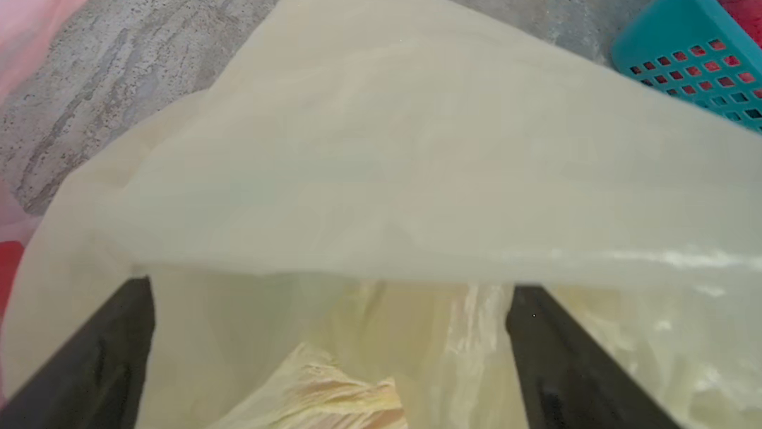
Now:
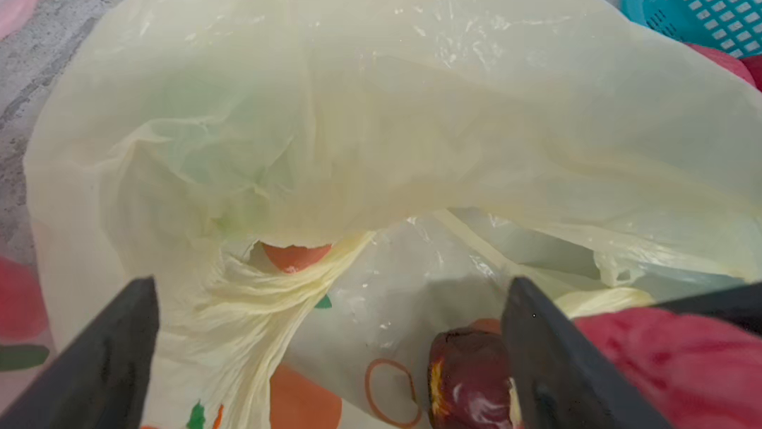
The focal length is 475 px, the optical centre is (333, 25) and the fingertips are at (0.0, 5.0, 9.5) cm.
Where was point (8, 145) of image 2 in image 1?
[60, 160]
